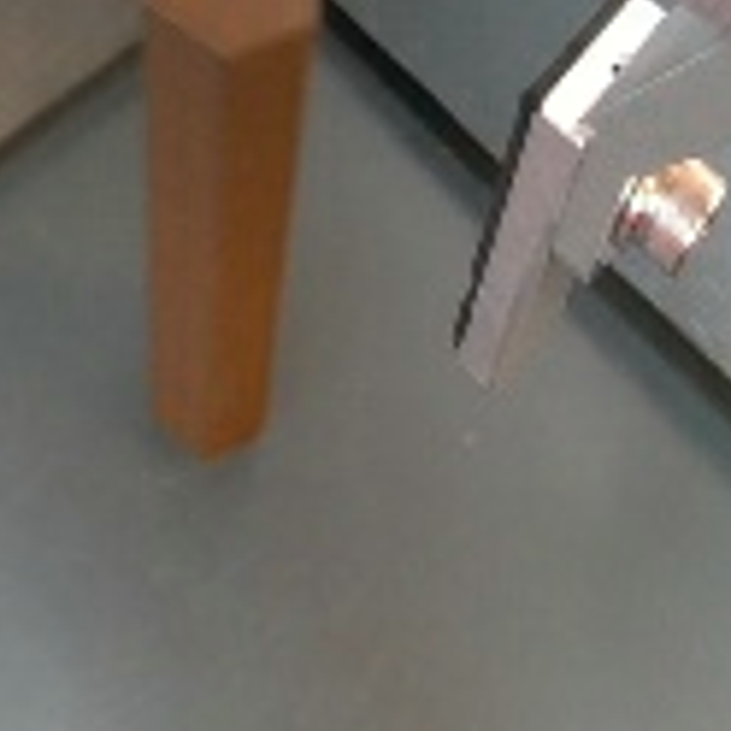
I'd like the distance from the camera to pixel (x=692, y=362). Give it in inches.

Its depth is about 10.4 in.

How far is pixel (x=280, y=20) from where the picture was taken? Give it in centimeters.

It's 14.9 cm away.

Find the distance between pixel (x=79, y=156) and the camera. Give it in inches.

It's 10.1 in away.

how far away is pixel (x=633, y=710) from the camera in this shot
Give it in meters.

It's 0.220 m away.

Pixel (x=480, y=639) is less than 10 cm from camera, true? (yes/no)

no

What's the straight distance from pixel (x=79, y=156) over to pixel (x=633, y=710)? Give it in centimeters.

About 17.8 cm apart.

